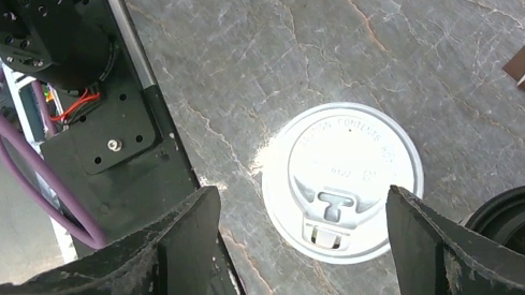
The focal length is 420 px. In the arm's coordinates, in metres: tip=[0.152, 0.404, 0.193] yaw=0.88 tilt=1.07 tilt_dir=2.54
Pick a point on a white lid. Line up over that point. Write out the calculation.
White lid: pixel (339, 153)
Going straight down, the gripper lands at: (325, 204)
Error right in the image ≈ 0.008 m
Error up in the image ≈ 0.026 m
Image right, in the arm's axes = (cos(yaw), sin(yaw)) = (cos(0.88), sin(0.88)) = (0.637, 0.771)
Image up, in the arm's axes = (-sin(yaw), cos(yaw)) = (-0.771, 0.637)
Move = error right × image right + error up × image up = 0.008 × (0.637, 0.771) + 0.026 × (-0.771, 0.637) = (-0.015, 0.023) m
Goal = tip + move = (0.152, 0.404) + (-0.015, 0.023) = (0.137, 0.427) m
Distance to move = √((-0.015)² + 0.023²) = 0.027 m
Lined up to begin with (within 0.02 m)? 0.027 ≥ 0.02, so no
